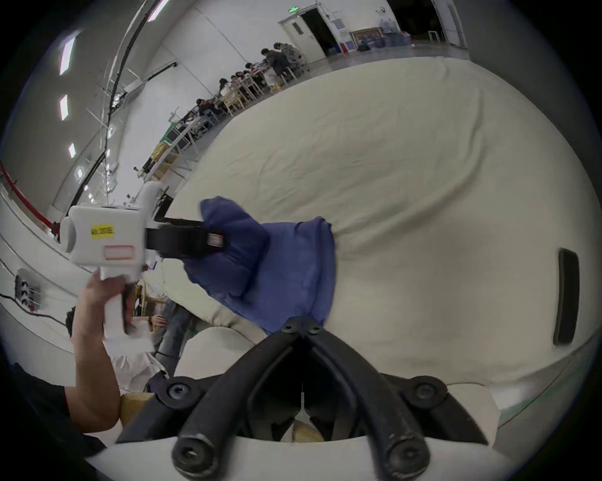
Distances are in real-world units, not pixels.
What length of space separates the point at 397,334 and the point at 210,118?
6793 millimetres

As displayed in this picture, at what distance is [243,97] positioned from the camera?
3970 millimetres

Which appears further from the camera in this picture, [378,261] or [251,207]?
[251,207]

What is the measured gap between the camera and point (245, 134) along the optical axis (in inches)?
31.54

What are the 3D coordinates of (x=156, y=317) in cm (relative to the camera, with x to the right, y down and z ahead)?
(-97.6, 51.9, 87.1)

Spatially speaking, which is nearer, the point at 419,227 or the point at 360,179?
the point at 419,227

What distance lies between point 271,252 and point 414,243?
230 mm

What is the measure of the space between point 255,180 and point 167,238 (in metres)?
0.377

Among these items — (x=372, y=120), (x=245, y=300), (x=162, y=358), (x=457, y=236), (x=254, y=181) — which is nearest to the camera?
(x=457, y=236)

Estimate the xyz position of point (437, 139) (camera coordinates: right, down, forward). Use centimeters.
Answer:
(28.6, -21.3, 26.1)

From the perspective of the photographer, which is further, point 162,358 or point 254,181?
point 162,358

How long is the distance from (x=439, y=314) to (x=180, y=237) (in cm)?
31.9

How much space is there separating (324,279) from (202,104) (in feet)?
20.695

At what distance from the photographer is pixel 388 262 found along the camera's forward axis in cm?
22.5

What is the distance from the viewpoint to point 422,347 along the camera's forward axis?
0.155m

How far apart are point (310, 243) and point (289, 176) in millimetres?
219

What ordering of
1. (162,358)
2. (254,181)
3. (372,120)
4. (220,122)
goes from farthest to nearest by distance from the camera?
(220,122)
(162,358)
(254,181)
(372,120)

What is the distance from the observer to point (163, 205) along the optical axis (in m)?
1.565

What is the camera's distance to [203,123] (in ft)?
16.403

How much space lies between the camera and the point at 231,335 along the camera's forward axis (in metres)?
0.277

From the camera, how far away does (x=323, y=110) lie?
530mm

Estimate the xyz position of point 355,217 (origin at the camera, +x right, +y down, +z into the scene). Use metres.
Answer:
(0.089, -0.038, 0.282)

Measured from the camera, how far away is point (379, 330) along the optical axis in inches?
7.54
